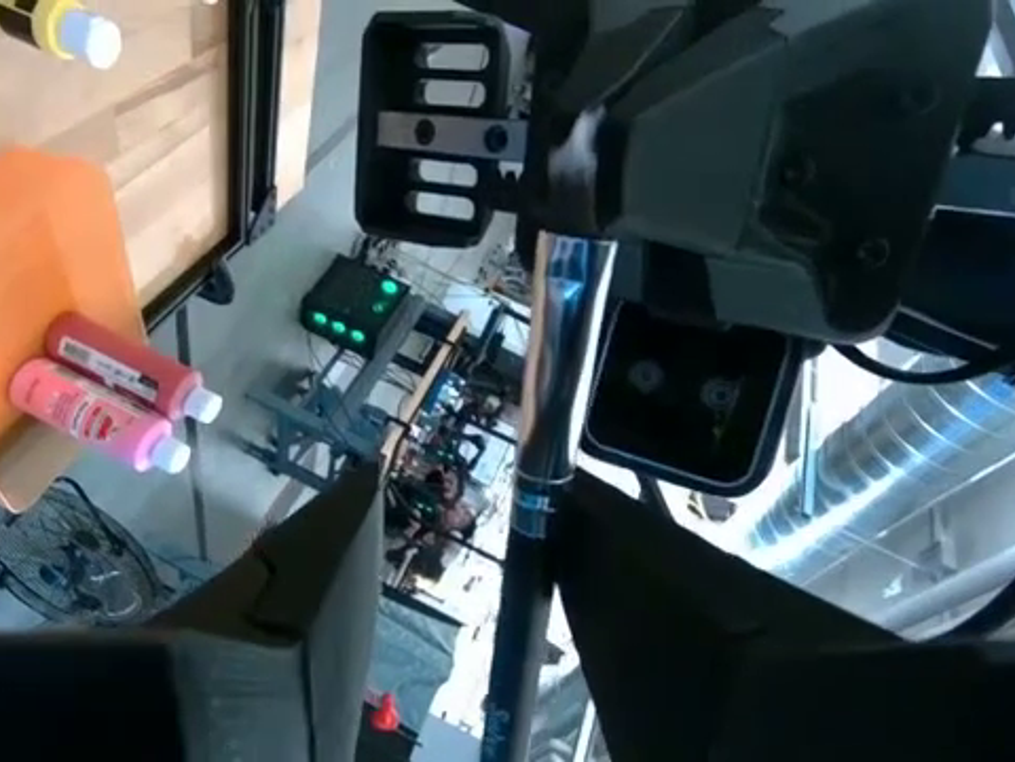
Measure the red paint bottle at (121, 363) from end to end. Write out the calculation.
Physical span ≈ 17.0 cm
Endpoints: (49, 327), (219, 413)
Apparent span = √((219 - 49)² + (413 - 327)²) = 191 px
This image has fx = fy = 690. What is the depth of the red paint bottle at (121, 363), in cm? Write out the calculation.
Depth = focal length · physical span / apparent span = 690 · 17.0 / 191 = 61.4 cm
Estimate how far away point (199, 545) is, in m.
3.86
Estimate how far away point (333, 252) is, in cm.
398.7
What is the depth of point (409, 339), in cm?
420.7
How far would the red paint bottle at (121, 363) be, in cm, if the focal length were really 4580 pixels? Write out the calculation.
Depth = focal length · physical span / apparent span = 4580 · 17.0 / 191 = 407.6 cm
